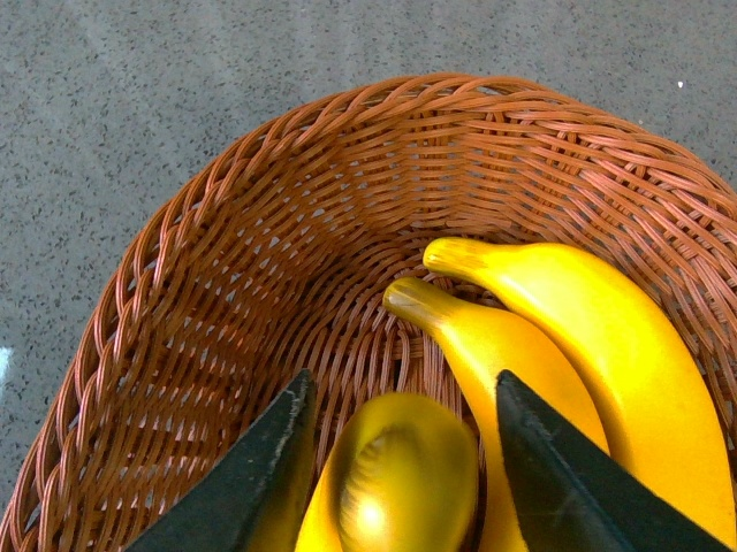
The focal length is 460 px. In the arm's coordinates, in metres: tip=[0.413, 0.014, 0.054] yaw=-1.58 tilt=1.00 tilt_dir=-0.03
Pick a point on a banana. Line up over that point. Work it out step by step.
Banana: at (396, 476)
Spot straight below the gripper: (399, 394)
Error right in the picture ≈ -0.002 m
Error up in the picture ≈ -0.019 m
Picture right, in the arm's axes = (cos(yaw), sin(yaw)) = (cos(-1.58), sin(-1.58)) = (-0.009, -1.000)
Picture up, in the arm's axes = (-sin(yaw), cos(yaw)) = (1.000, -0.009)
Move = error right × picture right + error up × picture up = -0.002 × (-0.009, -1.000) + (-0.019) × (1.000, -0.009) = (-0.019, 0.002) m
New position = tip + move = (0.413, 0.014) + (-0.019, 0.002) = (0.394, 0.016) m
Length of the move = √((-0.019)² + 0.002²) = 0.019 m
Lined up before moving (within 0.02 m)? 0.019 < 0.02, so yes
